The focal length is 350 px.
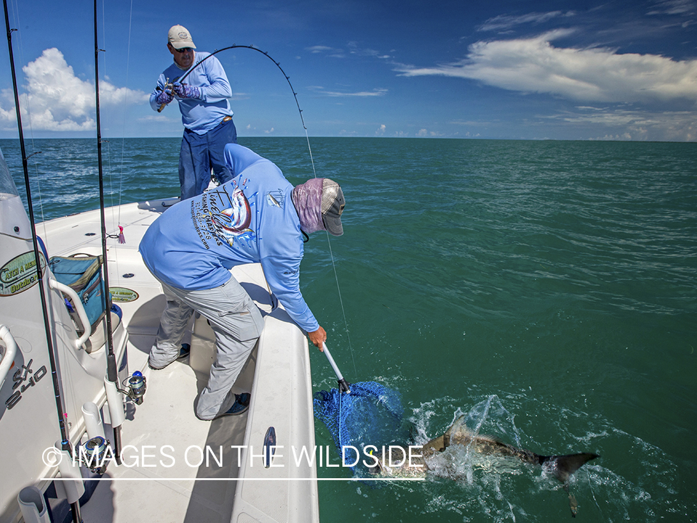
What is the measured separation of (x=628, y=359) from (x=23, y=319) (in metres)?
5.66

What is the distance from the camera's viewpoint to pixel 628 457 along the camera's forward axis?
10.3 ft

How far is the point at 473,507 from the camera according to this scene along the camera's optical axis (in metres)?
2.64

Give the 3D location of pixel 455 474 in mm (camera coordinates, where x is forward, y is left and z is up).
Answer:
(2799, -851, -1686)

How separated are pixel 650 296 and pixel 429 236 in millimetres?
4160

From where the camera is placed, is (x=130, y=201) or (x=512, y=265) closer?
(x=512, y=265)

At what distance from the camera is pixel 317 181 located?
1930 mm

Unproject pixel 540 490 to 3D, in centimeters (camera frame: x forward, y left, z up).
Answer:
(278, -152, -180)

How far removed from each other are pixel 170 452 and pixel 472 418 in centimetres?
255

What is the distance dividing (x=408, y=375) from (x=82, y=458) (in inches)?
115

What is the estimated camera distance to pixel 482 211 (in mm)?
10859

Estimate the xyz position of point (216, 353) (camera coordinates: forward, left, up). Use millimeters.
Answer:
(2386, 881, -618)

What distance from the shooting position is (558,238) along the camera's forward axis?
848 cm

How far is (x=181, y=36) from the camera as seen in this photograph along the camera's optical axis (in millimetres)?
3333

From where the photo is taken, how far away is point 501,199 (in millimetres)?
12985

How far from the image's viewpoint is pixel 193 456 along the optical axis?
7.04 feet

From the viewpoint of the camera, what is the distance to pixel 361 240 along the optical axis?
790 centimetres

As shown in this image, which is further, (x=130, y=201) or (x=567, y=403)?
(x=130, y=201)

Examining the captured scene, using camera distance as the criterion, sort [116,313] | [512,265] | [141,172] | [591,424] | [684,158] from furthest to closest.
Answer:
[684,158], [141,172], [512,265], [591,424], [116,313]

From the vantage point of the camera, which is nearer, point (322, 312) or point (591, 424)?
point (591, 424)

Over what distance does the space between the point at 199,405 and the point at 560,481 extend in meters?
2.83

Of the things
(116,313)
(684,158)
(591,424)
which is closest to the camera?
(116,313)

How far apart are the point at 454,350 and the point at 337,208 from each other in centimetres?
308
